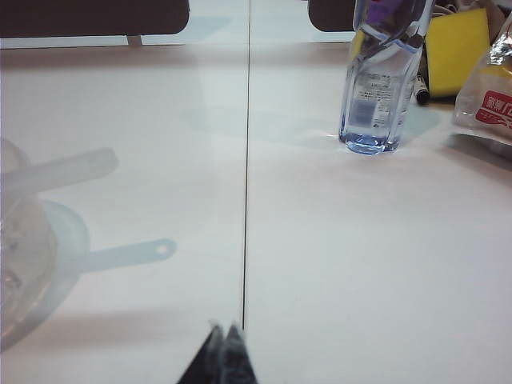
Compared with the fingertips, the tub at 16,264 sits off to the side by 163 millimetres left.
The Euclidean distance from the gripper fingertips to the blurred shovel handle at 60,171 is 316 millimetres.
The remaining forward travel before the fingers are even with the tub at 16,264 is 123 millimetres.
The plastic bag at 488,101 lies ahead of the gripper tips, along the gripper axis, by 278 millimetres.
The off-center distance of the plastic bag at 488,101 from the gripper centerline is 216 millimetres right.
